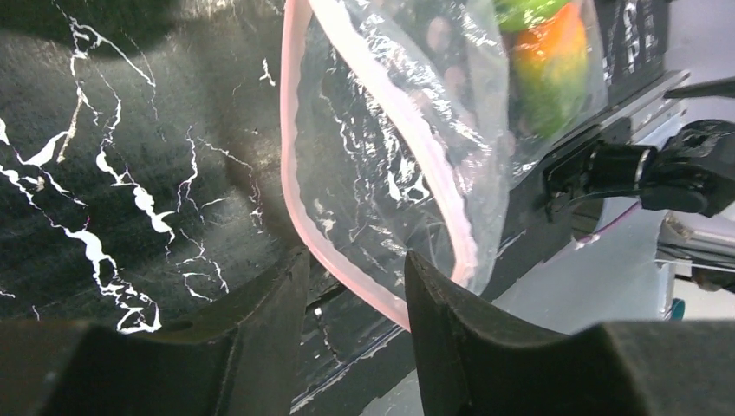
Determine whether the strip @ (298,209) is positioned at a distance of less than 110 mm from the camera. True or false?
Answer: False
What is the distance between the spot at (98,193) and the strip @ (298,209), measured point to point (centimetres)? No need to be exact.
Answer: ~11 cm
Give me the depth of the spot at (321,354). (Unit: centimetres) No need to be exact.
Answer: ~29 cm
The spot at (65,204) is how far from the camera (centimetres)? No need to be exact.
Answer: ~18 cm
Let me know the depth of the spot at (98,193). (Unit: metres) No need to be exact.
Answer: ~0.19 m
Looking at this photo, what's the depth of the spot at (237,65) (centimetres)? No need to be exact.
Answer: ~22 cm
